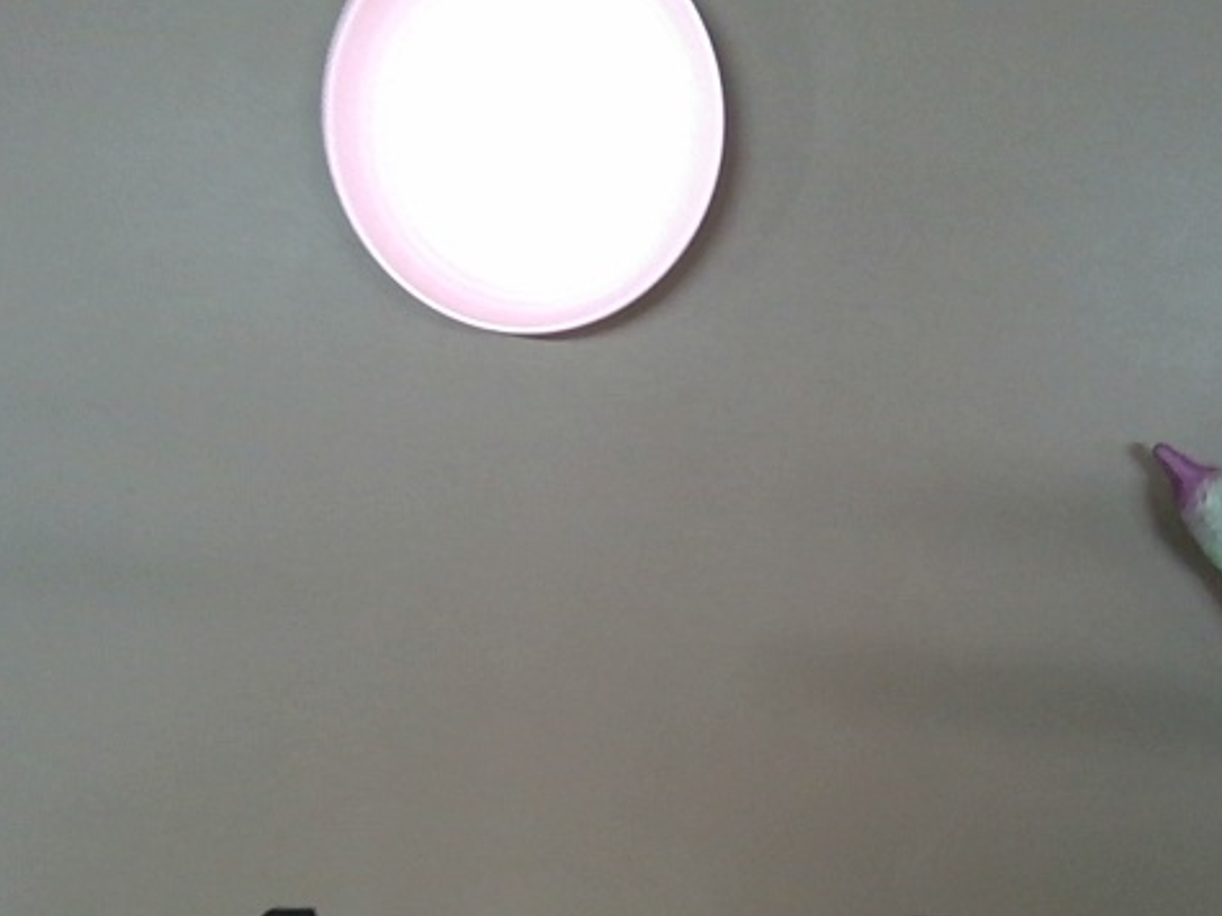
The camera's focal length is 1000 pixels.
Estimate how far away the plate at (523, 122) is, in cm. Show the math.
Actual size: about 19.7 cm
Edge pixels: (328, 151), (721, 151)
Size in the image = 721 - 328 = 393 px
Depth = focal length * actual size / size in the image = 1000 * 19.7 / 393 = 50.1 cm
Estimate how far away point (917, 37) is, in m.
0.485
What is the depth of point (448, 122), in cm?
50.4
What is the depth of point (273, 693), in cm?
60.0
